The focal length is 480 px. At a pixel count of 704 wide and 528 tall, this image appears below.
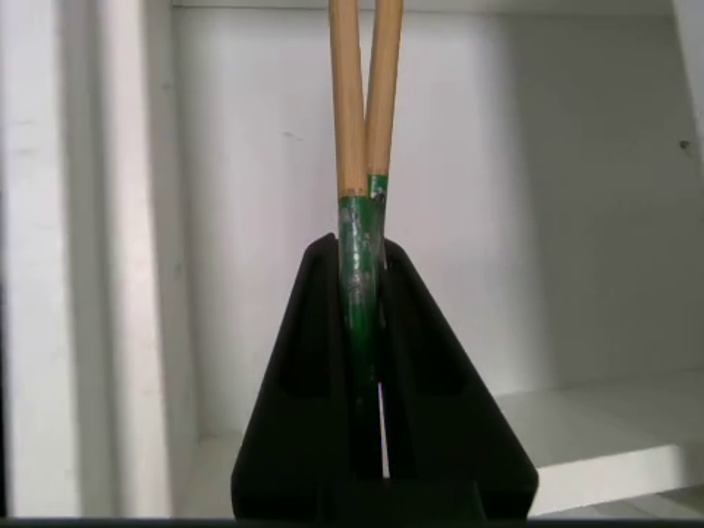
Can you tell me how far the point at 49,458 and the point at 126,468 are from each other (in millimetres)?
40

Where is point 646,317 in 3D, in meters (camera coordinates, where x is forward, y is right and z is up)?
(0.336, 0.199, -0.037)

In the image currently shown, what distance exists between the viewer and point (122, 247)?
0.523 ft

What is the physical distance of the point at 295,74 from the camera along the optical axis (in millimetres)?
330

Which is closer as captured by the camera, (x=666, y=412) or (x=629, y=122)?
(x=666, y=412)

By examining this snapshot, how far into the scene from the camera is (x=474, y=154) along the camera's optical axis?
33.5cm

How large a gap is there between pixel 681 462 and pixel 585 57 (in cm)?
28.6

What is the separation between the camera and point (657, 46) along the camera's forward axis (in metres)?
0.367

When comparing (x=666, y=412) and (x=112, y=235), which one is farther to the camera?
(x=666, y=412)

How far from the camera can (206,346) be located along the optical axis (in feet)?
0.954

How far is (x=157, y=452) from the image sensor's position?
162 millimetres

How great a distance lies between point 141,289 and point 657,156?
1.187 ft

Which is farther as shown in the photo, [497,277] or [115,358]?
[497,277]

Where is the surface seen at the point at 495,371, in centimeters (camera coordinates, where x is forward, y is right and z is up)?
(31.0, 9.0, -6.9)

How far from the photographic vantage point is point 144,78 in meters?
0.173

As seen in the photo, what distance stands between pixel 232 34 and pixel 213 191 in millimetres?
112

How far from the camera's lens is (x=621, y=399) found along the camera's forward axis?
0.889 feet

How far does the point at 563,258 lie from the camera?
0.332 metres

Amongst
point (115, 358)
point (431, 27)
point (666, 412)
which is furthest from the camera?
point (431, 27)

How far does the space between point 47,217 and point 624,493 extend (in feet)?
0.715

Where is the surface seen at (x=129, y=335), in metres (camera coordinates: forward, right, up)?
(0.159, -0.077, -0.025)

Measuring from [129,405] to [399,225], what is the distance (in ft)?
0.677

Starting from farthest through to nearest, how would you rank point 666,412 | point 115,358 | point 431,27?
point 431,27, point 666,412, point 115,358
